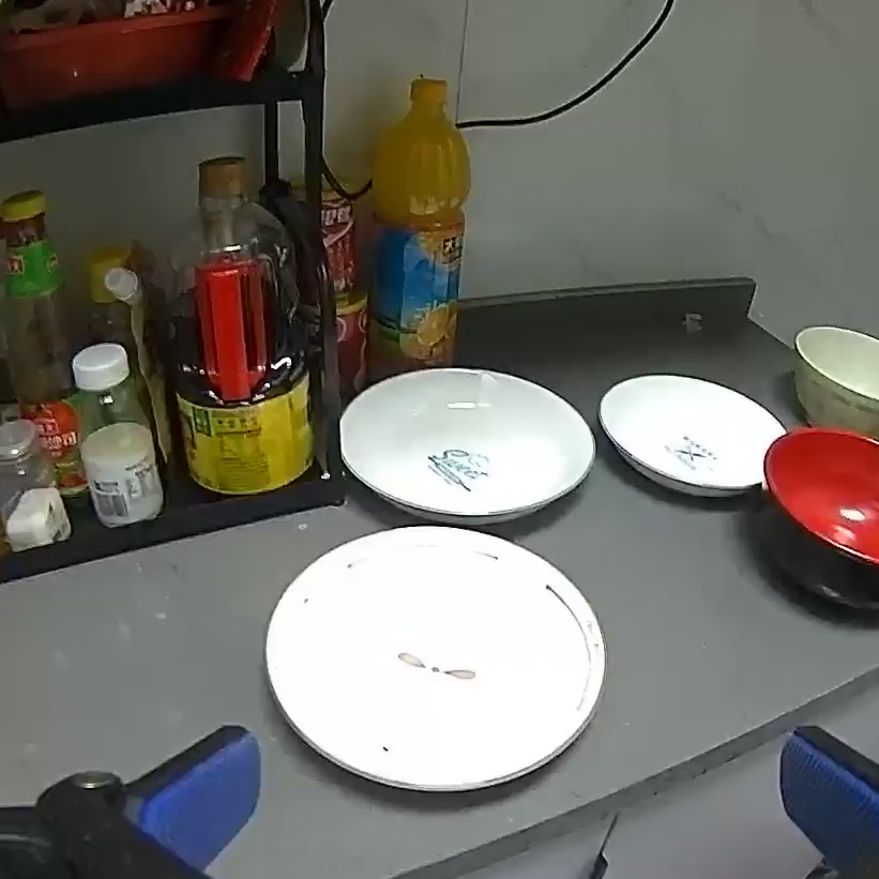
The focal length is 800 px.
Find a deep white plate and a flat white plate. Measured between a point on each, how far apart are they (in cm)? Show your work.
Deep white plate: pixel (467, 441), depth ≈ 65.6 cm
Flat white plate: pixel (435, 658), depth ≈ 47.9 cm
Offset in the image plane ≈ 15.4 cm
Depth offset = 65.6 − 47.9 = 17.7 cm
Distance = √(offset in the image plane² + depth offset²) = √(15.4² + 17.7²) = 23.5 cm
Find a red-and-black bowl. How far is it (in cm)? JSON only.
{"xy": [862, 514], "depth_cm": 60.5}
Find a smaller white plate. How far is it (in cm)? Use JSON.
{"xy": [691, 434], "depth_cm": 70.7}
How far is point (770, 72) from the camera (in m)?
0.75
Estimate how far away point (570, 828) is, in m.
0.43
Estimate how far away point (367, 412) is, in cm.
62.8
